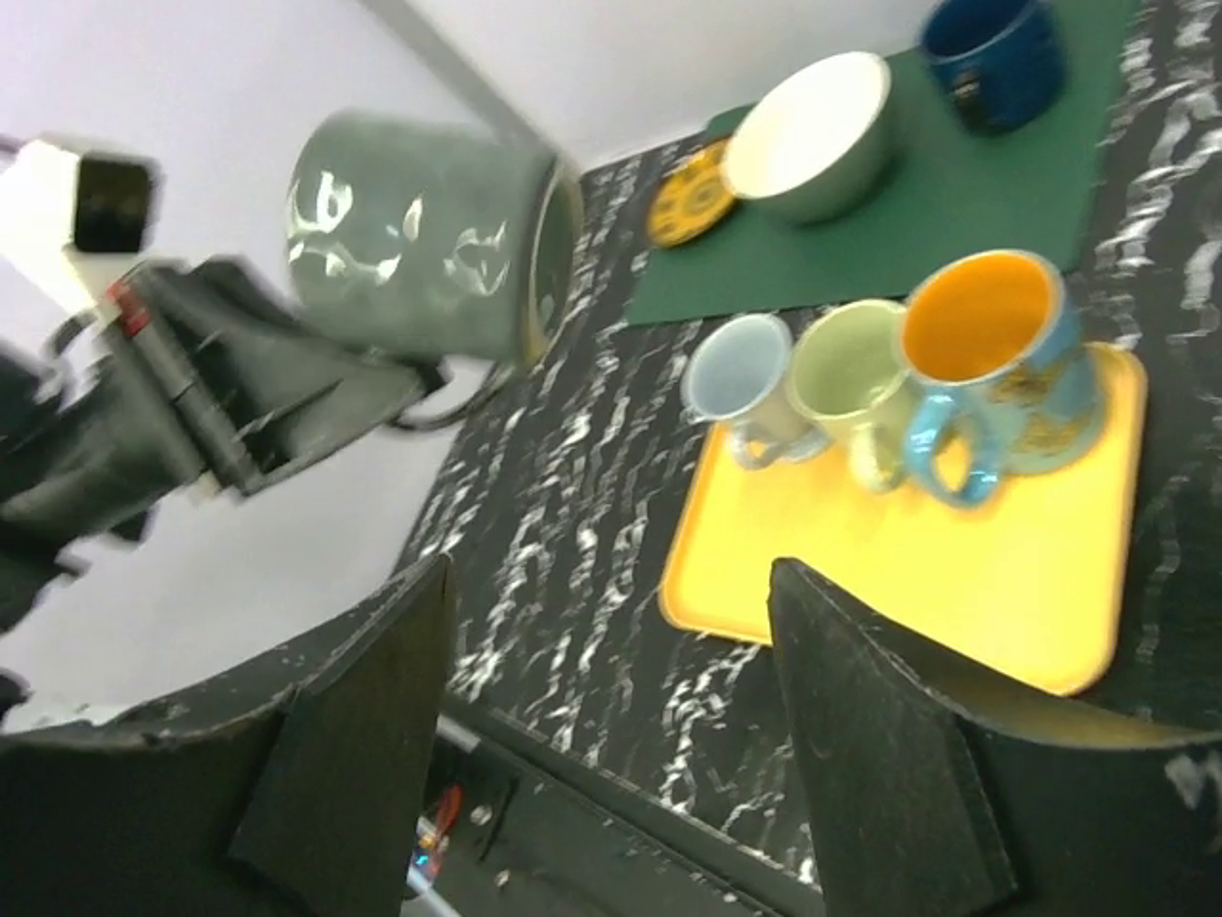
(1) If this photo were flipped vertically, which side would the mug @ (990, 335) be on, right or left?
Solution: right
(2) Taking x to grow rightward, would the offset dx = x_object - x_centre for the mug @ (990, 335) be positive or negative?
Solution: positive
